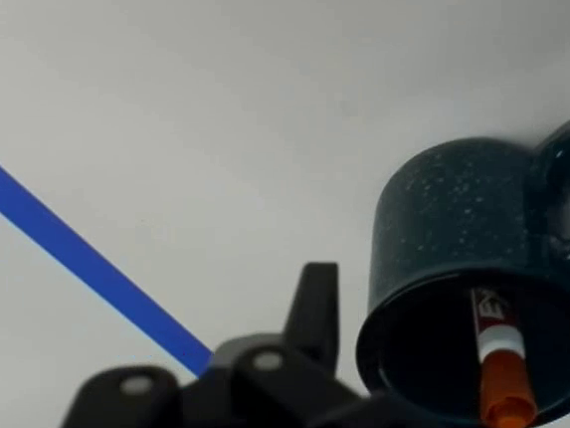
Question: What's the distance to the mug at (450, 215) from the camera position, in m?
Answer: ~0.287 m.

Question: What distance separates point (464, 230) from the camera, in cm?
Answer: ~27.7 cm.

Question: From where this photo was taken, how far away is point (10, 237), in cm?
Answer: ~40.5 cm.

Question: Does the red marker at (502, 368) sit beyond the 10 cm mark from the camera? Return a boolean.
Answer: True

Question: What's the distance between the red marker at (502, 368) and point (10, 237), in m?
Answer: ~0.269 m.

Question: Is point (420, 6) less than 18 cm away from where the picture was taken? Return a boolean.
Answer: False

